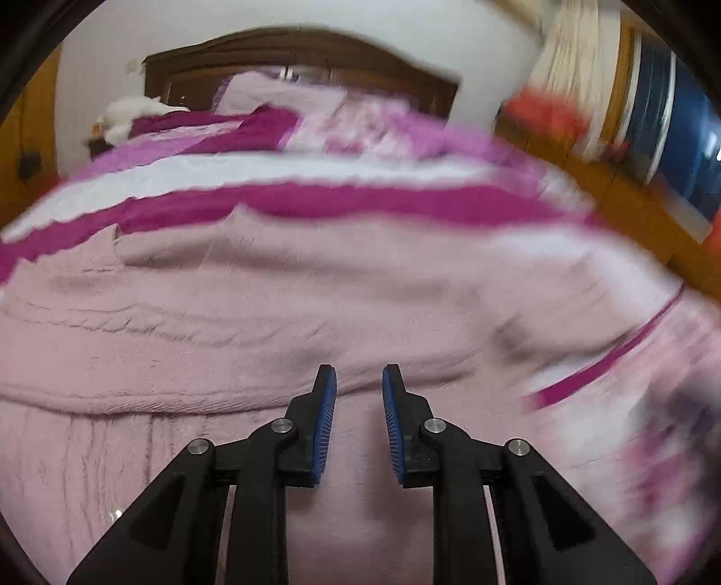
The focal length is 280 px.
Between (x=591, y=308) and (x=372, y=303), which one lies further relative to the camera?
(x=591, y=308)

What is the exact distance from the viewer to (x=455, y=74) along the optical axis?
4.349 feet

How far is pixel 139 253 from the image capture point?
16.6cm

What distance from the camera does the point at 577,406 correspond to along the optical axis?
0.136m

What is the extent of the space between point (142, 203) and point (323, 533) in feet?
1.354

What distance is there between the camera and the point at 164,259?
17.1 cm

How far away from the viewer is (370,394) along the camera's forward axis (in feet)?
0.429

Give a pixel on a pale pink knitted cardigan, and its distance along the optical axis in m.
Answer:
(271, 315), 0.158 m

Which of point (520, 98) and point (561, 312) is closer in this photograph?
point (561, 312)

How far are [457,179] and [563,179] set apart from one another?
0.418m

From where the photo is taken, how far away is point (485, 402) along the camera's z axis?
13.4cm

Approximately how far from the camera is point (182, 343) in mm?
131

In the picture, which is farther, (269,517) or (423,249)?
(423,249)

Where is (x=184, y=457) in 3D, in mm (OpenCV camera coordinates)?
(-49, 43, 57)

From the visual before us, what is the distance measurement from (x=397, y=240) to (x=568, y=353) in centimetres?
17.2

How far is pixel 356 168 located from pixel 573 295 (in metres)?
0.378

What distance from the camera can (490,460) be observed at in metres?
0.064

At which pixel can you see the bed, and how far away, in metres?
[316, 176], 0.382 metres

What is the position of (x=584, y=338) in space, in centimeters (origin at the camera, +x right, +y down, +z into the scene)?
(19.7, 3.1, 18.2)
